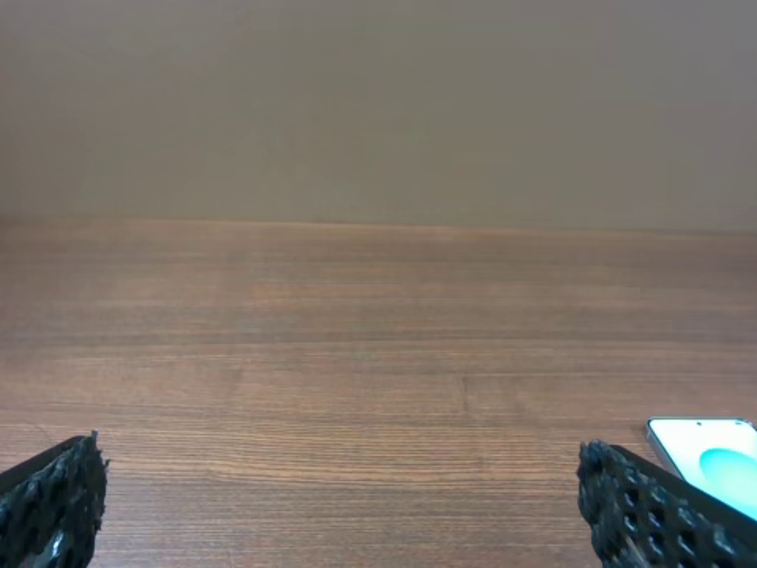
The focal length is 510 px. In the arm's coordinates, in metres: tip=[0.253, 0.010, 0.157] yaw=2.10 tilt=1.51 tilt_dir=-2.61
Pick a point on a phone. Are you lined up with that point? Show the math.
Phone: pixel (730, 464)
Going straight down, the gripper lands: below the picture
Offset right in the picture ≈ 0.231 m
Offset up in the picture ≈ 0.146 m
Picture right, in the arm's axes = (cos(yaw), sin(yaw)) = (cos(2.10), sin(2.10)) = (-0.505, 0.863)
Picture up, in the arm's axes = (-sin(yaw), cos(yaw)) = (-0.863, -0.505)
Move = offset right × picture right + offset up × picture up = 0.231 × (-0.505, 0.863) + 0.146 × (-0.863, -0.505) = (-0.243, 0.126) m
Target = tip + move = (0.253, 0.010) + (-0.243, 0.126) = (0.010, 0.136) m
Length of the move = √((-0.243)² + 0.126²) = 0.274 m
Lined up (within 0.02 m)? 0.274 ≥ 0.02, so no
